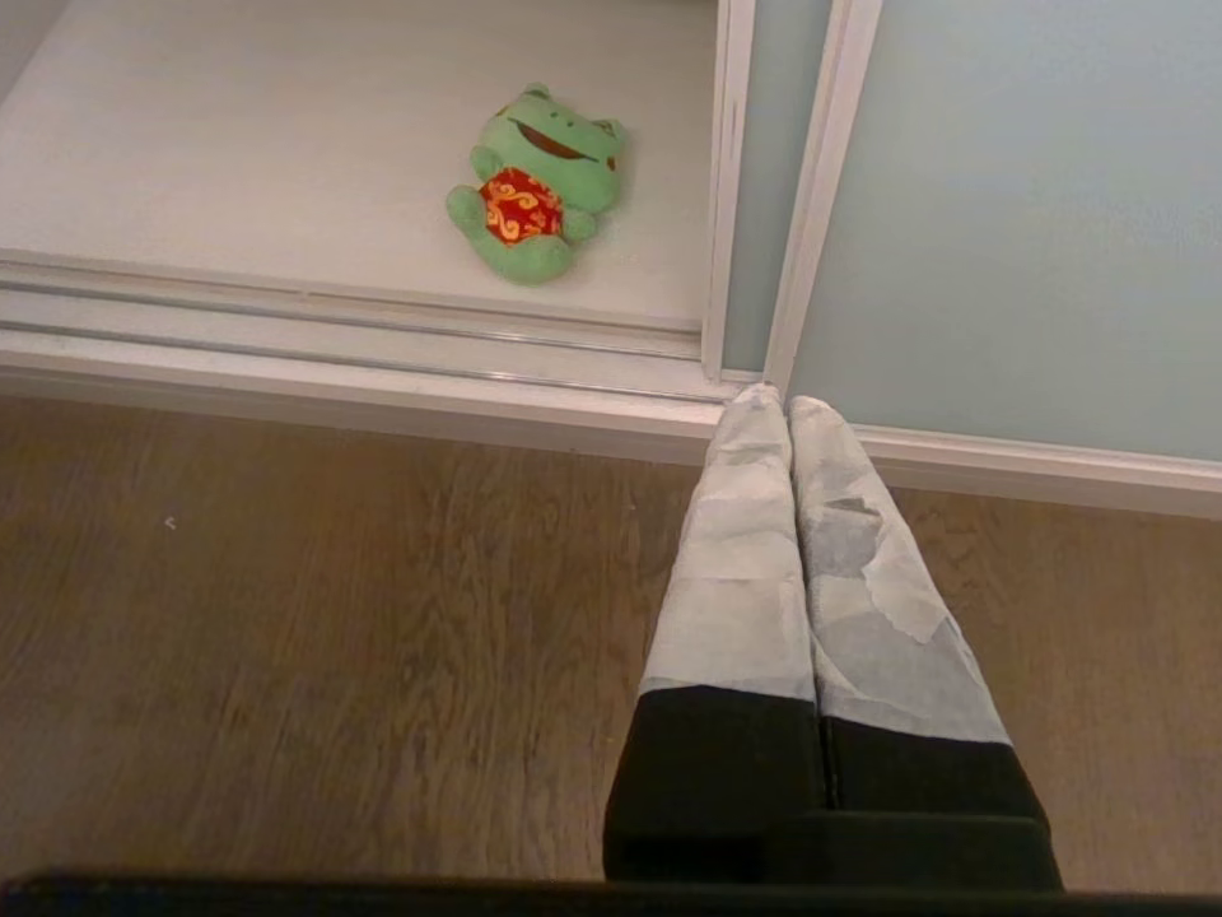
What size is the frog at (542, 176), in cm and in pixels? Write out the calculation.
Actual size ≈ 16.1 cm
Edges: (494, 270), (576, 112)
Size in the image = √((576 - 494)² + (270 - 112)²) = 178 px
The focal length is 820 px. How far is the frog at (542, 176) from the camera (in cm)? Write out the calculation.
Depth = focal length · actual size / size in the image = 820 · 16.1 / 178 = 74.2 cm
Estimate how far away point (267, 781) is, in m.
0.635
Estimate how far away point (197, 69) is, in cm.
83.0
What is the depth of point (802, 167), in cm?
45.7
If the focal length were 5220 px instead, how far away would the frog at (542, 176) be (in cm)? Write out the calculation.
Depth = focal length · actual size / size in the image = 5220 · 16.1 / 178 = 472.1 cm
